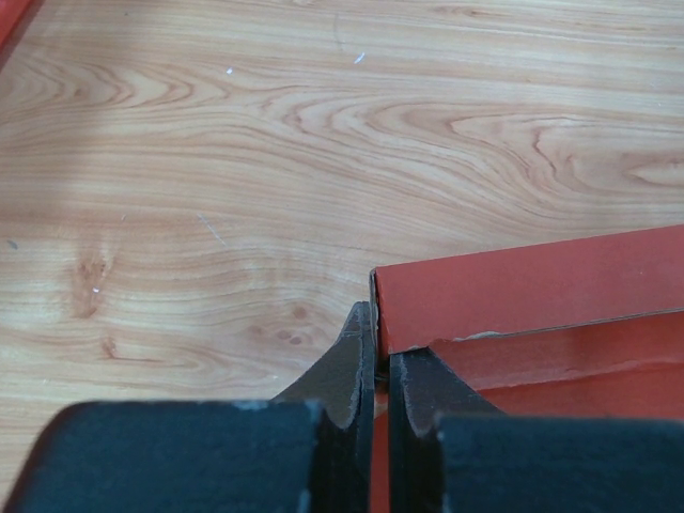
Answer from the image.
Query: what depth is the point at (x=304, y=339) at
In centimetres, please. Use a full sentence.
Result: Relative to the camera, the point at (x=304, y=339) sits at a depth of 18.7 cm.
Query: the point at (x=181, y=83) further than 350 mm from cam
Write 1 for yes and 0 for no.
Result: 0
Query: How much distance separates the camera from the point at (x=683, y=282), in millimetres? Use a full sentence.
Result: The distance between the lens and the point at (x=683, y=282) is 98 mm.
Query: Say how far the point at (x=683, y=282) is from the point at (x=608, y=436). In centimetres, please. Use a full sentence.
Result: The distance of the point at (x=683, y=282) from the point at (x=608, y=436) is about 9.0 cm.
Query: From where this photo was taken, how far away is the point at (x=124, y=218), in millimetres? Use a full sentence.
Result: The point at (x=124, y=218) is at a depth of 213 mm.
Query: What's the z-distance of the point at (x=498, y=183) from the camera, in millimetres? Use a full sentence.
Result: Looking through the camera, the point at (x=498, y=183) is about 199 mm away.
